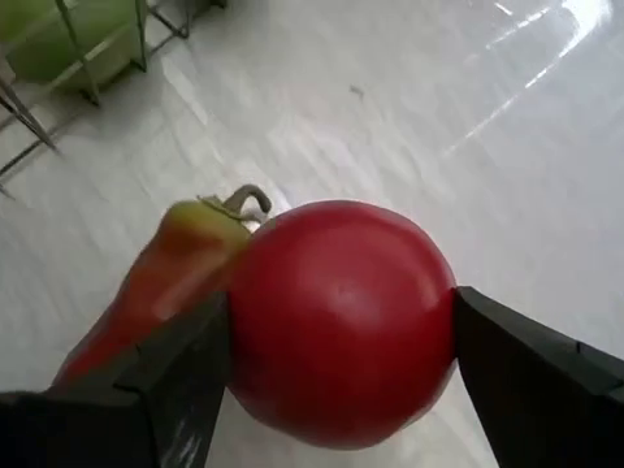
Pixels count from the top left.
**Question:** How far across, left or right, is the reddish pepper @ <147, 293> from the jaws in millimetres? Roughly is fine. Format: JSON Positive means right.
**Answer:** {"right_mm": -60}

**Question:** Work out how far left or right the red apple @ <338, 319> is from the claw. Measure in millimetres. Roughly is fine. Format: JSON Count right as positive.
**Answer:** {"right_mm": -3}

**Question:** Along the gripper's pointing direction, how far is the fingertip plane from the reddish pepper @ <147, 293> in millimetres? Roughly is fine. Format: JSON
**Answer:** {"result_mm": 23}

